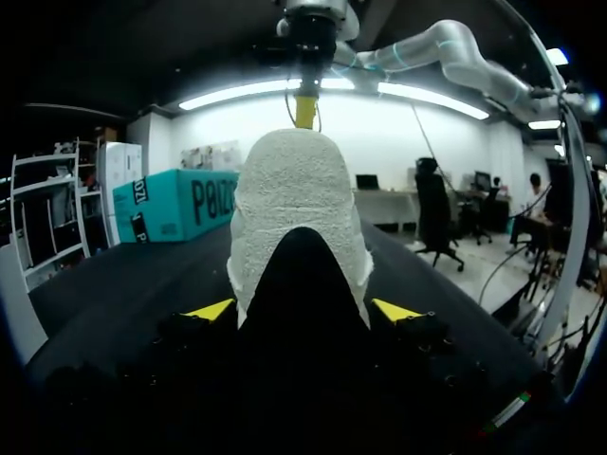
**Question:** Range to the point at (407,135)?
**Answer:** 2836 millimetres

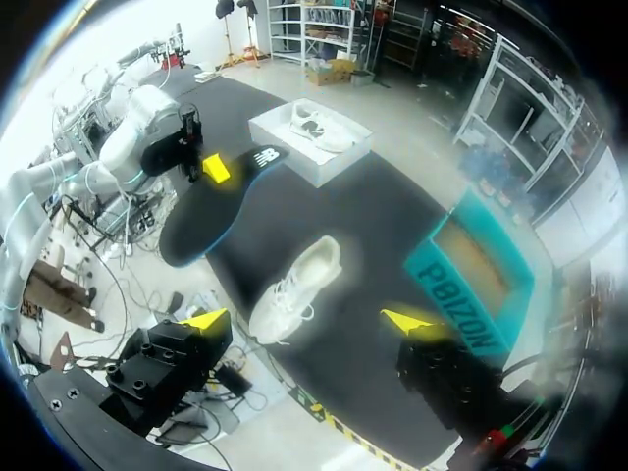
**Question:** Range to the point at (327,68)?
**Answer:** 2343 millimetres

